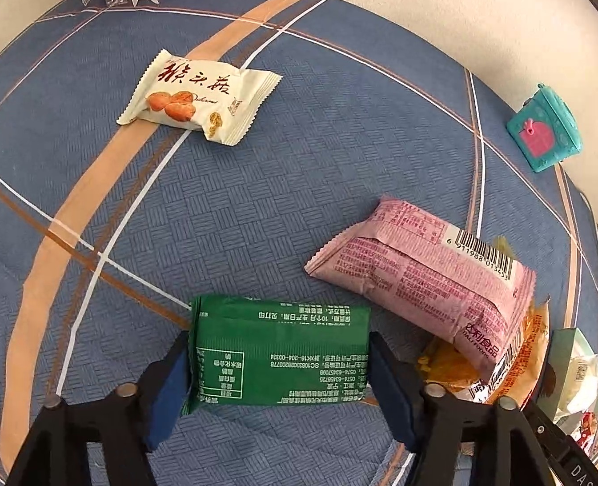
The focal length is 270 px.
Prompt: Camera-to-green snack packet located at x=279, y=352 range, in centimetres?
Response: 9.7 cm.

Prompt: Camera-to-pink packet located at x=426, y=279 range, in centimetres?
Response: 10.2 cm.

Prompt: Camera-to-cream cookie packet located at x=199, y=95 range, in centimetres?
Response: 13.0 cm.

Prompt: Camera-to-point at x=490, y=284 range, in centimetres?
Response: 9.1 cm.

Prompt: Camera-to-point at x=251, y=452 range, in centimetres?
Response: 10.2 cm.

Prompt: Camera-to-point at x=319, y=260 range, in centimetres?
Response: 12.7 cm.

